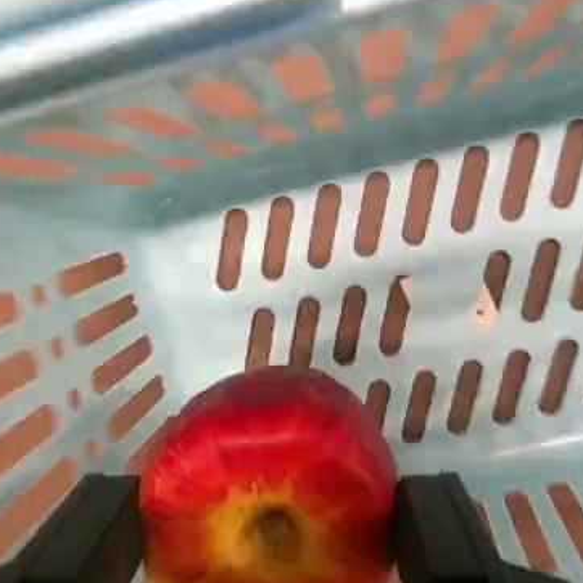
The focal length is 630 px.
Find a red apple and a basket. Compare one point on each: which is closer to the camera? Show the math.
Red apple: at (268, 482), depth ≈ 12.7 cm
Basket: at (479, 160), depth ≈ 26.7 cm
Depths: 12.7 < 26.7
Answer: red apple
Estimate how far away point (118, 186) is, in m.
0.23
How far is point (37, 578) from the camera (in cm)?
10.0
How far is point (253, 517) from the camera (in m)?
0.13
